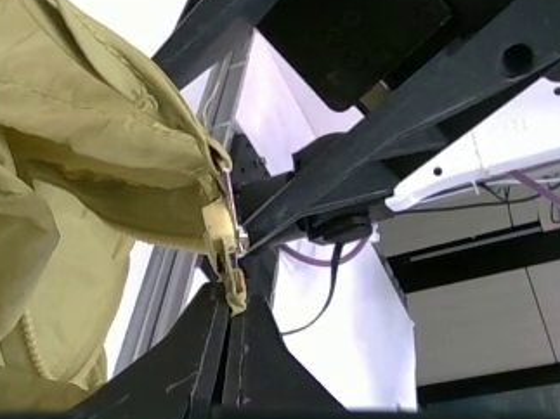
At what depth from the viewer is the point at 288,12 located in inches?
8.08

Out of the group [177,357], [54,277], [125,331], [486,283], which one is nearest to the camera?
[177,357]

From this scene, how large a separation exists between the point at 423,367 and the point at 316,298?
11.714 ft

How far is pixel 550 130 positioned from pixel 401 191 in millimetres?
117

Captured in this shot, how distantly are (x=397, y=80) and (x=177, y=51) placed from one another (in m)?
0.073

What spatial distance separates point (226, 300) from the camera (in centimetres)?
13.3

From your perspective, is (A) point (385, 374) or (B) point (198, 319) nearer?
(B) point (198, 319)

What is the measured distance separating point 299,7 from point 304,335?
537 mm

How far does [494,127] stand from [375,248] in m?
0.579

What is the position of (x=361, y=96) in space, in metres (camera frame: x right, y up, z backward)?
(0.025, 0.035, -0.211)

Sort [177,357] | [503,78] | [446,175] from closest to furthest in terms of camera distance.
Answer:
1. [177,357]
2. [503,78]
3. [446,175]

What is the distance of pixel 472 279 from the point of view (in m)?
3.799

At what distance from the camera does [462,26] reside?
0.180 metres

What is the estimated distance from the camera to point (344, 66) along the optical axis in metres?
0.207

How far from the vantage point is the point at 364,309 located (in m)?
0.938

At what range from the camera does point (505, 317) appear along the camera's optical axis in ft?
12.737

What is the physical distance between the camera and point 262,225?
158mm

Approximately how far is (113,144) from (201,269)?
0.405 metres

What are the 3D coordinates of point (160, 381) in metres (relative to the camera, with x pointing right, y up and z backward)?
(-0.016, -0.023, -0.091)

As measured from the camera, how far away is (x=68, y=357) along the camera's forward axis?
13.58 inches

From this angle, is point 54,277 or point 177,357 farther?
point 54,277

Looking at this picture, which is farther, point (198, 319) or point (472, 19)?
point (472, 19)

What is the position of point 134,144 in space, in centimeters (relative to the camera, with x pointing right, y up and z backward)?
(-3.2, 1.4, -14.9)
